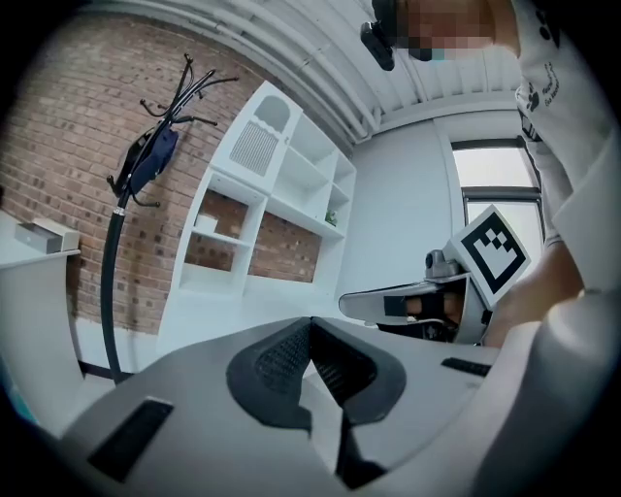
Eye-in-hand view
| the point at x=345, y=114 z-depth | 48.6 in. |
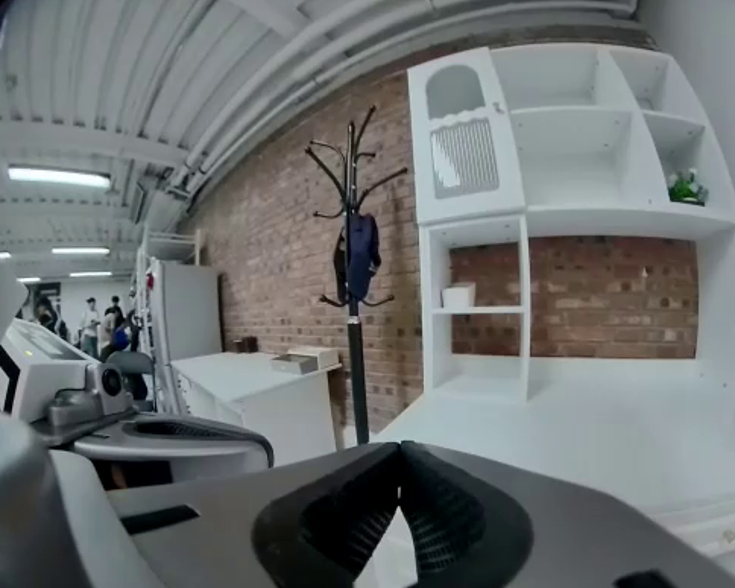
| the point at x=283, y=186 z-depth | 64.9 in. |
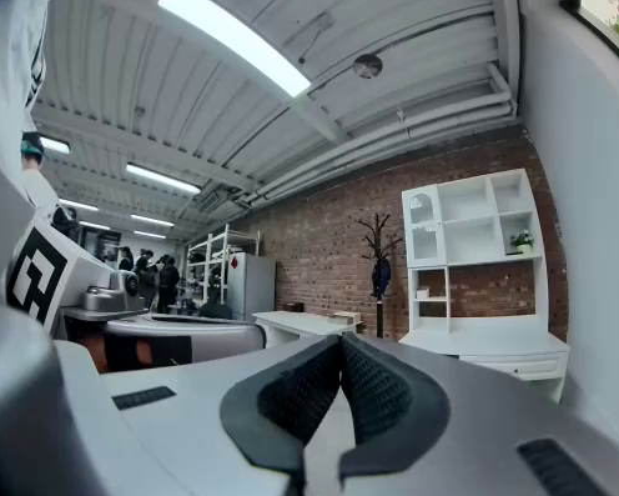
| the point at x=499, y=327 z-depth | 36.9 in. |
